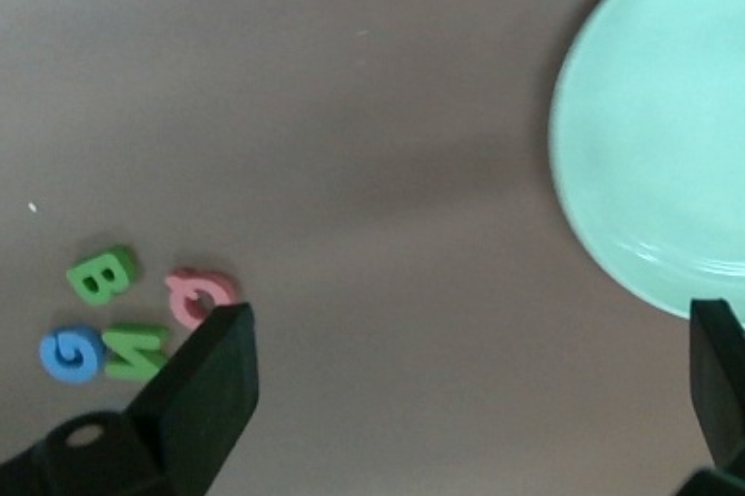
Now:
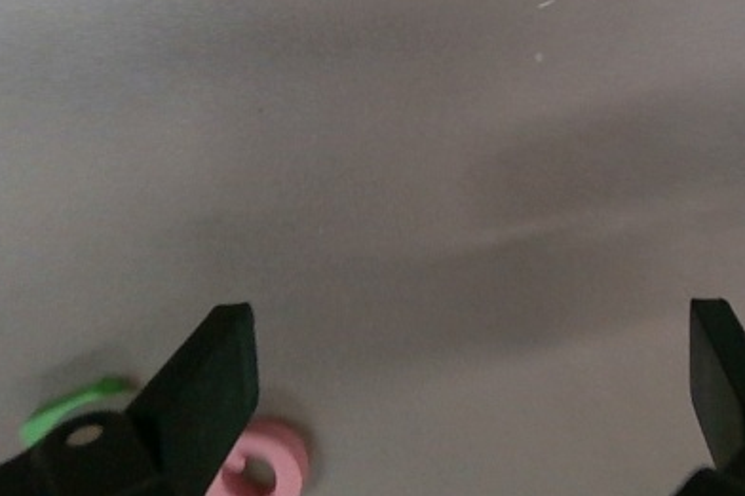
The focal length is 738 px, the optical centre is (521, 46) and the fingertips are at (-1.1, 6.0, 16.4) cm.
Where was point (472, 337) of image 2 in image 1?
[330, 221]
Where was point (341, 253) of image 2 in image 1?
[253, 168]
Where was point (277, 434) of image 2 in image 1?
[216, 280]
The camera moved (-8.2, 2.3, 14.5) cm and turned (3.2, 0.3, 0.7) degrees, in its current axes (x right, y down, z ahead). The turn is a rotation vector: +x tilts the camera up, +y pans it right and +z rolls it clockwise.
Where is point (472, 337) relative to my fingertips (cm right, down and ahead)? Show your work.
Match in image 1: (330, 221)
Lens distortion: small
Without the rotation = (330, 221) rotated by (-3.2, -0.3, -0.7) degrees = (325, 268)
Disparity in x = 325 - 472 = -147 px
Pixels from centre = 325 - 521 = -196 px
Depth = (focal length · move right - pixels from centre · move ahead) / disparity = (738 · (-8.2) - (-196) · 14.5) / (-147) = (-6051.6 - (-2842)) / (-147) = -3209.6 / (-147) = 21.8 cm
Right of the camera = (x - centre x) · depth / focal length = (472 - 521) · 21.8 / 738 = -1.4 cm
Down from the camera = (y - centre y) · depth / focal length = (337 - 46) · 21.8 / 738 = 8.6 cm
Offset = (right, down, depth) - fingertips = (-1.4, 8.6, 21.8) - (-1.1, 6.0, 16.4) = (-0.3, 2.6, 5.4) cm
Between the fingers? no
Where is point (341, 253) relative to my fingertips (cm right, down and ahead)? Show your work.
Match in image 1: (253, 168)
Lens distortion: small
Without the rotation = (253, 168) rotated by (-3.2, -0.3, -0.7) degrees = (247, 214)
Disparity in x = 247 - 341 = -94 px
Pixels from centre = 247 - 521 = -274 px
Depth = (focal length · move right - pixels from centre · move ahead) / disparity = (738 · (-8.2) - (-274) · 14.5) / (-94) = (-6051.6 - (-3973)) / (-94) = -2078.6 / (-94) = 22.1 cm
Right of the camera = (x - centre x) · depth / focal length = (341 - 521) · 22.1 / 738 = -5.4 cm
Down from the camera = (y - centre y) · depth / focal length = (253 - 46) · 22.1 / 738 = 6.2 cm
Offset = (right, down, depth) - fingertips = (-5.4, 6.2, 22.1) - (-1.1, 6.0, 16.4) = (-4.3, 0.2, 5.7) cm
Between the fingers? no
